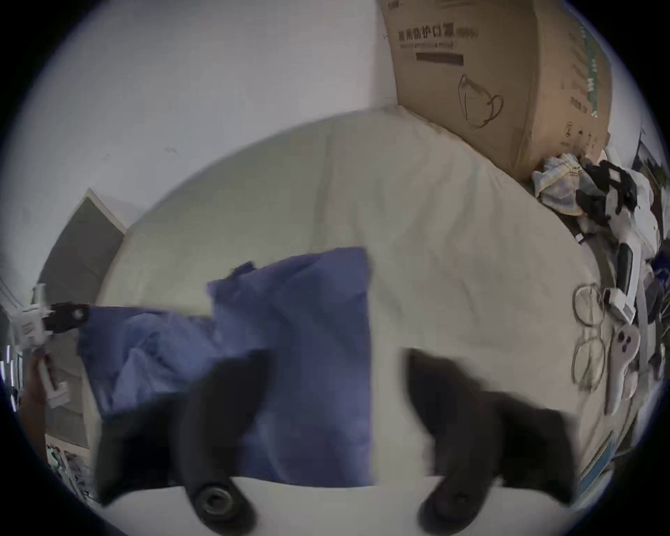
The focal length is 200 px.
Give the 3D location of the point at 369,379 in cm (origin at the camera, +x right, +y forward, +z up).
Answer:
(3.0, 15.4, -9.7)

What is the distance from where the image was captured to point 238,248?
0.28 meters

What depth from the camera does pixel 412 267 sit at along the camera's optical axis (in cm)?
20.3

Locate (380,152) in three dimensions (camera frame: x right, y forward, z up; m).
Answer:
(0.093, 0.350, 0.235)

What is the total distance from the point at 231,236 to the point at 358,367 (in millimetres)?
280

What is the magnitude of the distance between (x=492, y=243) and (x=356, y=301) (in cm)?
18.5

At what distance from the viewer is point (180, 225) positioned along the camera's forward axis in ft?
1.32

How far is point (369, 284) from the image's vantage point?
8.02 inches

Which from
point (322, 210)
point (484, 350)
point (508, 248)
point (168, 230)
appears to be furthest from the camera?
point (168, 230)

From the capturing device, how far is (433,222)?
229mm

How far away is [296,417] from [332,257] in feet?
0.54

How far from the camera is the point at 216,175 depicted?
52.0cm

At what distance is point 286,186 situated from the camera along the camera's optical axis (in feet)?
1.14

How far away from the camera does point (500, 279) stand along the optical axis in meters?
0.17

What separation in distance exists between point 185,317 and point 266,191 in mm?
267

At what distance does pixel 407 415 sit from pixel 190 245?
44.1 cm

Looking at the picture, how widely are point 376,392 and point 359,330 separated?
59 mm

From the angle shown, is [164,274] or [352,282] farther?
[164,274]

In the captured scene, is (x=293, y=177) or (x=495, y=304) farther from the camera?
(x=293, y=177)

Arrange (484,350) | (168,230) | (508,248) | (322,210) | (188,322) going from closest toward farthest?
(484,350), (508,248), (188,322), (322,210), (168,230)

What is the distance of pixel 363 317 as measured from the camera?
185 millimetres

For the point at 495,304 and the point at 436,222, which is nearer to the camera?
the point at 495,304

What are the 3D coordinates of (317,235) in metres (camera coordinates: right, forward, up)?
(-0.023, 0.257, 0.043)
